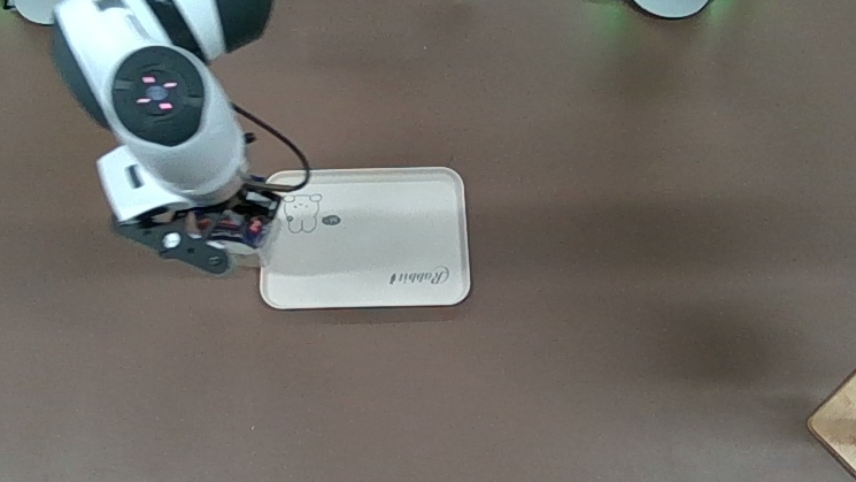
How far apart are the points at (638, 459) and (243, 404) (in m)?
0.54
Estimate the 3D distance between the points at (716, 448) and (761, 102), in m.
0.56
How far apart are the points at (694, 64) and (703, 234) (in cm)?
29.5
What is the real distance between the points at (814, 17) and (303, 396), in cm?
104.5
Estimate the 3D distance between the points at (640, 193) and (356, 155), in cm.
43.8
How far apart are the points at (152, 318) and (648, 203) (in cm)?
76.1
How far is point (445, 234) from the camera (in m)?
1.13
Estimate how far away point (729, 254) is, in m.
1.12
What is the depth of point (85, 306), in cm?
111.3
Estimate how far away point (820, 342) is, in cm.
106.7
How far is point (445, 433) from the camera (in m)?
1.03
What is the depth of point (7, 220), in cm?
116.4
